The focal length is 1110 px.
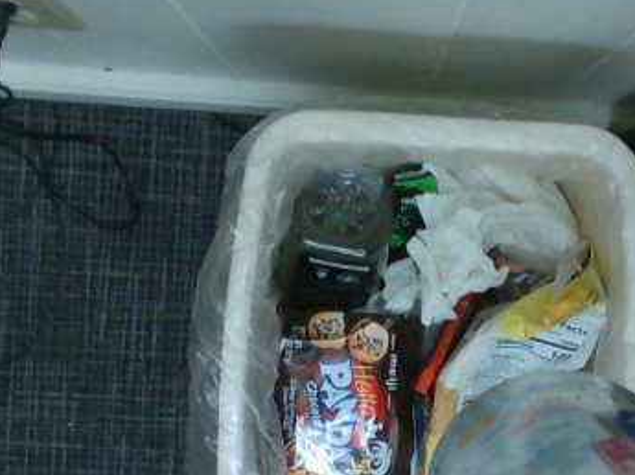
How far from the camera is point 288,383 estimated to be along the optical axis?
62.2 cm

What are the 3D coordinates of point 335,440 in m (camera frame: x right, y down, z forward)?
(0.010, 0.113, 0.617)

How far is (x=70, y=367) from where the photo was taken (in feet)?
2.55

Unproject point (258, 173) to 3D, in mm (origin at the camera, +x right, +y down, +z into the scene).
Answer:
(-29, -31, 553)

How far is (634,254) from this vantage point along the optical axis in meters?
0.55

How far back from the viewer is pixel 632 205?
0.56 metres

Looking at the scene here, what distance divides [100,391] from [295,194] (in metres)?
0.25

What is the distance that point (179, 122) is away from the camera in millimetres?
772

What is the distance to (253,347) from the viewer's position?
56.9 centimetres

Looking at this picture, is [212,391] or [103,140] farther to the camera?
[103,140]

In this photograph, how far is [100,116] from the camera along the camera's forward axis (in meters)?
0.77

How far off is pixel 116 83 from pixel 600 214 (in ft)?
1.08

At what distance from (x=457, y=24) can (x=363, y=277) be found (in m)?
0.16

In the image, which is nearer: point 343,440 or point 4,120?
point 343,440

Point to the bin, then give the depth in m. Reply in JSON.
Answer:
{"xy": [623, 208], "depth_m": 0.557}

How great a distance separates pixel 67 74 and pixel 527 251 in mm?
317

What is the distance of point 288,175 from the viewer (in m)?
0.58
